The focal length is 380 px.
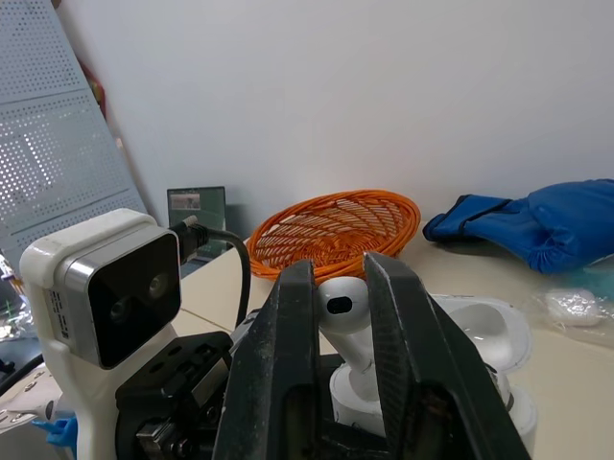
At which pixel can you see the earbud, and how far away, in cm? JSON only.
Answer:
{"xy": [342, 310], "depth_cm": 9.5}

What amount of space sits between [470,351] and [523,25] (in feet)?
1.790

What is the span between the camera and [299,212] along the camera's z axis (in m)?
0.700

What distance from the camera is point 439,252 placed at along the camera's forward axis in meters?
0.576

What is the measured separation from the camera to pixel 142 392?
136 millimetres

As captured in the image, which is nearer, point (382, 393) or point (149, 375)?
point (382, 393)

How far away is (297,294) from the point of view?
0.252ft

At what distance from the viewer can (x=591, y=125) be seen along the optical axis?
1.514 ft

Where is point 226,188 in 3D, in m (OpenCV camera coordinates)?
(-0.215, -0.110, 1.007)

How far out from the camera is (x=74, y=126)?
1217mm

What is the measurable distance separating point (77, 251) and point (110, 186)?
4.313 feet

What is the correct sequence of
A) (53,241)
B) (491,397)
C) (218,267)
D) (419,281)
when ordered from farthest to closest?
(218,267) → (53,241) → (419,281) → (491,397)

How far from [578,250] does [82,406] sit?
1.456ft

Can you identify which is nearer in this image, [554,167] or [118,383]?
[118,383]

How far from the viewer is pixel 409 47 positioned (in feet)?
1.853

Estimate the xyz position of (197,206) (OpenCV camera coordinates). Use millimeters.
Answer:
(-307, -64, 1047)

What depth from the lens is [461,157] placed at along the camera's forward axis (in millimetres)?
580

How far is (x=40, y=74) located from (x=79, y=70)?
0.365 feet
